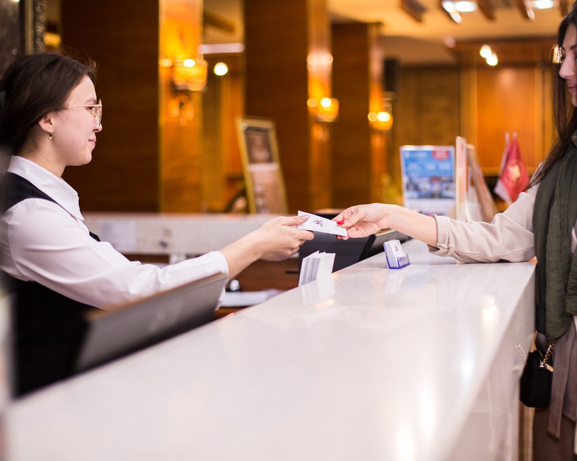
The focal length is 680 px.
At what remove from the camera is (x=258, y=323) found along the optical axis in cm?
112

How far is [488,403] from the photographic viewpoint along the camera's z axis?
0.96m

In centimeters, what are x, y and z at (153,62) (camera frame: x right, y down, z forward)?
(-132, -164, 662)

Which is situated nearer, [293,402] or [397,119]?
[293,402]

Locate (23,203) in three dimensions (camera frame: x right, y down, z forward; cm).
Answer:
(-62, -6, 158)

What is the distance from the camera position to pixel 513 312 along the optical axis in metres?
1.25

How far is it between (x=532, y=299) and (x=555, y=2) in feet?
30.9

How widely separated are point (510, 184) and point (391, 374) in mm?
2125

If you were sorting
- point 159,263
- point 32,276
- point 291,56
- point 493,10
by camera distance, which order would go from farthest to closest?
point 493,10
point 291,56
point 159,263
point 32,276

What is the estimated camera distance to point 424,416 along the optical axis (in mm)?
709

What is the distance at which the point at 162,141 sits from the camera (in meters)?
6.66

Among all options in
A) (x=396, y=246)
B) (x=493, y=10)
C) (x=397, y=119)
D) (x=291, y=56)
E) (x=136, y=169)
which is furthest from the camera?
(x=397, y=119)

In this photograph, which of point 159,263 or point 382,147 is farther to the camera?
point 382,147

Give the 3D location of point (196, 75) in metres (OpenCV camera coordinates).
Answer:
(-0.89, -1.50, 6.55)

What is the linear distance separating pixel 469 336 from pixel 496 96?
50.8 feet

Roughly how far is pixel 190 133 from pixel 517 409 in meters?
5.81

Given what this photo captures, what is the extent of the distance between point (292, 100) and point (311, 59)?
593mm

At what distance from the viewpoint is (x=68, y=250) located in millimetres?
1542

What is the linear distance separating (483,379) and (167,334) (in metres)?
0.49

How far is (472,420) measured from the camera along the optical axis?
0.83 meters

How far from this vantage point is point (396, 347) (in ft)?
3.21

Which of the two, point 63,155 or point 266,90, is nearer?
point 63,155

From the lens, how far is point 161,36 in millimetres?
6609
